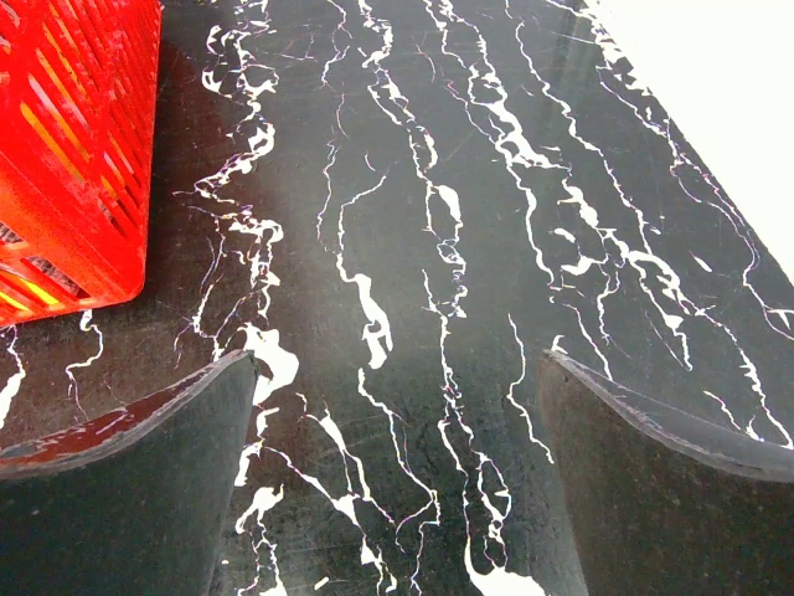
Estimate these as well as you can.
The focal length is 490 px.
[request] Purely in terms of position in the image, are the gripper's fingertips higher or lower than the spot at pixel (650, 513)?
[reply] higher
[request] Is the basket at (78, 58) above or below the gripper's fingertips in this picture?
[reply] above
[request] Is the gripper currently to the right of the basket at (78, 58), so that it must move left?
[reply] yep
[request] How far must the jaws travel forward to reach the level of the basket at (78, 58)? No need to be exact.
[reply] ~0.13 meters
